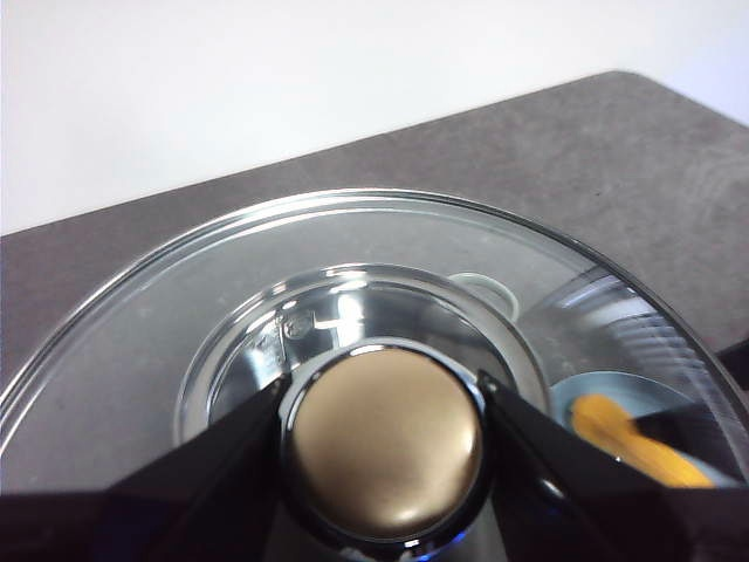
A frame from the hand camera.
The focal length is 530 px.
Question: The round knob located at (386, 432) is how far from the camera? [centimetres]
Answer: 9.9 centimetres

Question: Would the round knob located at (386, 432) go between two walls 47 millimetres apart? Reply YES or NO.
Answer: YES

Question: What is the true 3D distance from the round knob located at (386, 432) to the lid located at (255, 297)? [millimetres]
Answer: 101 millimetres

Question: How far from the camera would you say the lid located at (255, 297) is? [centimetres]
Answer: 18.7 centimetres

